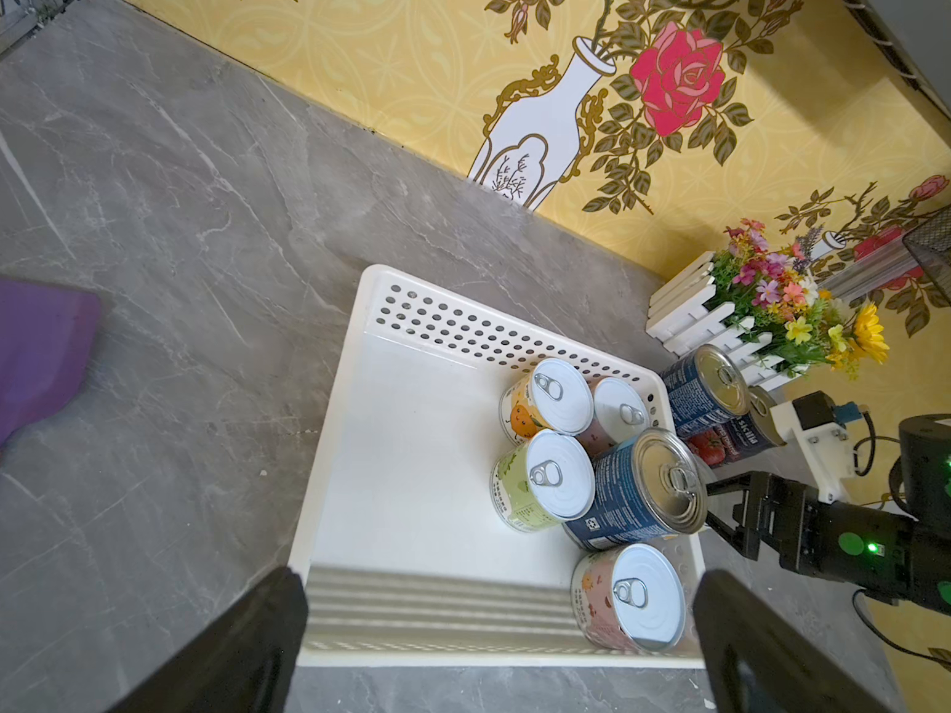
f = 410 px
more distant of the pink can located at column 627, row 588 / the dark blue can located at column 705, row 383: The dark blue can.
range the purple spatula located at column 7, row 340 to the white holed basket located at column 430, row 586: 32 cm.
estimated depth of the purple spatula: 26 cm.
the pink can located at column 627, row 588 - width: 10 cm.
